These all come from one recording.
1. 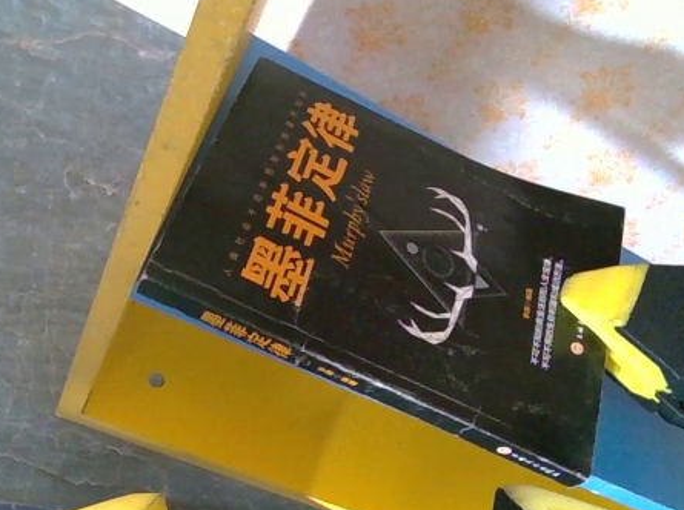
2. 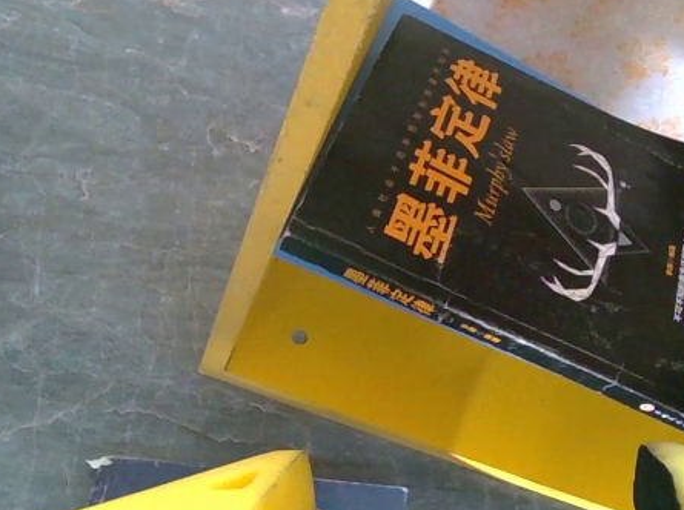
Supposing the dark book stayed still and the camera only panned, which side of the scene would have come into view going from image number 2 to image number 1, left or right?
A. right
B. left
A
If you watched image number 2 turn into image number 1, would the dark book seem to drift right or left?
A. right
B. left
B
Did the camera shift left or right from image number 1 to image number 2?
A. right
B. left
B
